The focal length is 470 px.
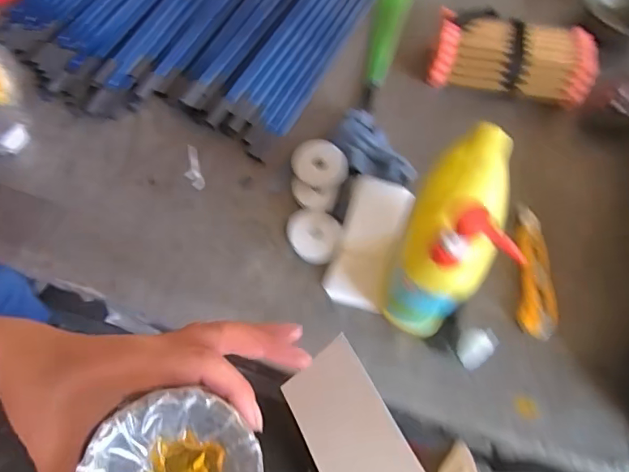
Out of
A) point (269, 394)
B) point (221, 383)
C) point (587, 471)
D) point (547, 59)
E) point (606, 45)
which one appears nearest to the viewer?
point (221, 383)

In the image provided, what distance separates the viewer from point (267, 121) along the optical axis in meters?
0.685

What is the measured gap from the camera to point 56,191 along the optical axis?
0.613 m

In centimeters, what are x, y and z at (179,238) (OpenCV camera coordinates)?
(-16.9, 0.3, 58.9)

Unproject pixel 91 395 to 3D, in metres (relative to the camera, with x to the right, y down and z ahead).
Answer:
(-0.114, 0.081, 0.240)

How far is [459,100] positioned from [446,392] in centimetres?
40.9

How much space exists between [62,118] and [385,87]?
0.463 meters

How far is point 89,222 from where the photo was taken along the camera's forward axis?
1.952 ft

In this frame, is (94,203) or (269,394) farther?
(269,394)

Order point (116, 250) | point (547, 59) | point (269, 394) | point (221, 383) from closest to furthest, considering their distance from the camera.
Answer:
1. point (221, 383)
2. point (116, 250)
3. point (547, 59)
4. point (269, 394)

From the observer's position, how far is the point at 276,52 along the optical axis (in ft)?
2.347

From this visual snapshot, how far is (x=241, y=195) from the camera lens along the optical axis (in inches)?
24.56

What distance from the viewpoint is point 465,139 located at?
1.403ft

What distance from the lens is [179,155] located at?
2.112 ft

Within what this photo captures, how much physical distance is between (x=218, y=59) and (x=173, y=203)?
0.786 ft

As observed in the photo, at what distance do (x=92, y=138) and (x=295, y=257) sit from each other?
334 mm

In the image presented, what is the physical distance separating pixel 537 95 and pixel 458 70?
0.118 m

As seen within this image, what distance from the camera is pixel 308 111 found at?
69.5 centimetres

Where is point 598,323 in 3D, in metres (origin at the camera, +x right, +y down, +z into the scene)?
(0.342, 0.106, 0.566)

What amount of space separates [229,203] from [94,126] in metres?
0.228

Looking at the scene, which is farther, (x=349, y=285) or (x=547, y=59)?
(x=547, y=59)

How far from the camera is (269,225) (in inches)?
23.70

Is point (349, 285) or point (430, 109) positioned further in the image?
point (430, 109)
